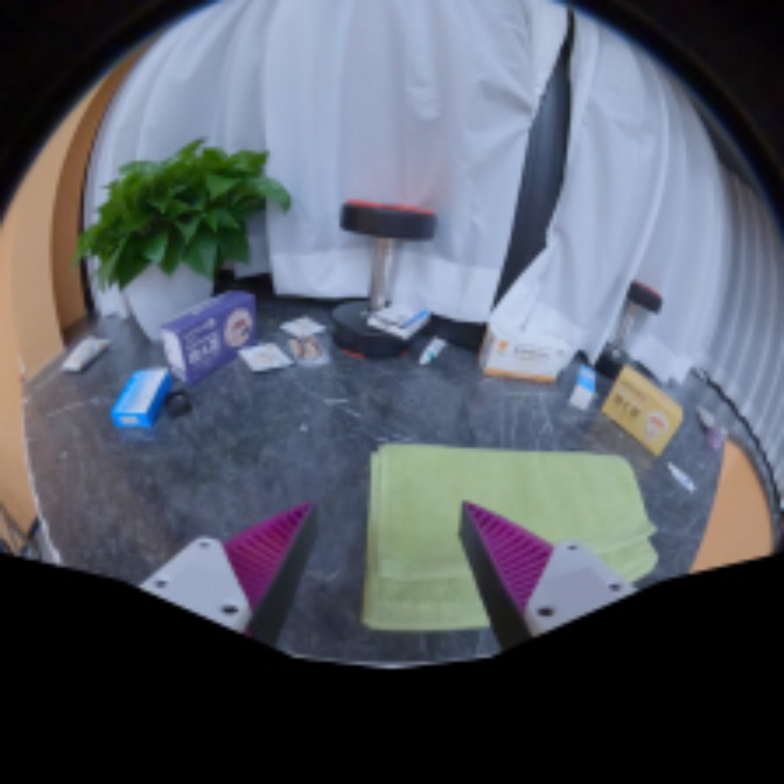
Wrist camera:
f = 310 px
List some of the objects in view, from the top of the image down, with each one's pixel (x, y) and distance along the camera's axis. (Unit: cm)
- black tape roll: [362, 218]; 40.8 cm
- white small packet: [302, 327]; 59.5 cm
- black round stand: [351, 330]; 51.3 cm
- purple box: [208, 337]; 41.3 cm
- white small packet: [306, 351]; 52.6 cm
- white small packet: [260, 358]; 48.4 cm
- white orange box: [540, 358]; 54.1 cm
- black round stand: [610, 362]; 64.4 cm
- blue white small box: [586, 379]; 52.2 cm
- blue small box: [145, 393]; 33.3 cm
- yellow box: [635, 404]; 44.5 cm
- green folded towel: [418, 572]; 23.1 cm

